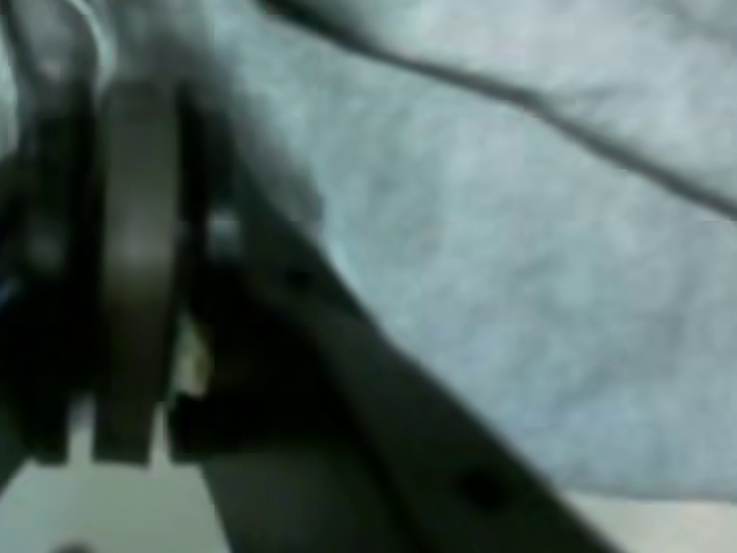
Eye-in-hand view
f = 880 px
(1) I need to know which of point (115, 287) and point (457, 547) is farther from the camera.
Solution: point (115, 287)
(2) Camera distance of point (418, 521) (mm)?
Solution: 65
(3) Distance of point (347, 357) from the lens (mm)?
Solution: 79
